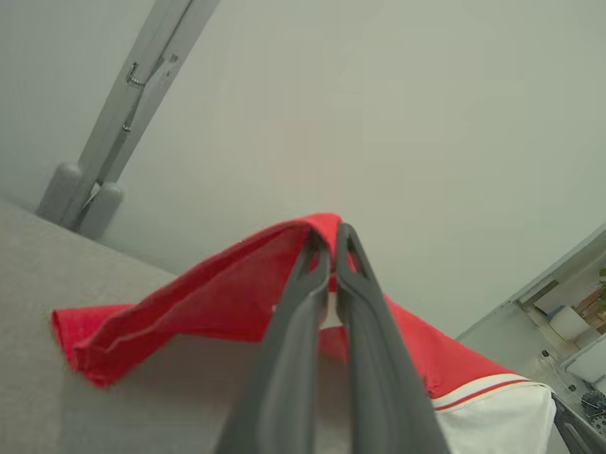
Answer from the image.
What's the depth to the grey post at (126, 101)?
452 mm

How far does the camera sit from the spot at pixel (362, 96)?
477 mm

What's the z-distance of the spot at pixel (55, 311) from the camera?
242 mm

Quick one: depth of the spot at pixel (118, 165)?
506 mm

How far would I have to move to get from the spot at pixel (589, 231) to the spot at pixel (55, 311) in a straight line?
977 mm

the depth at the spot at pixel (589, 231)?
679 mm

Compute the depth of the spot at pixel (413, 96) in camera coordinates.
484 mm

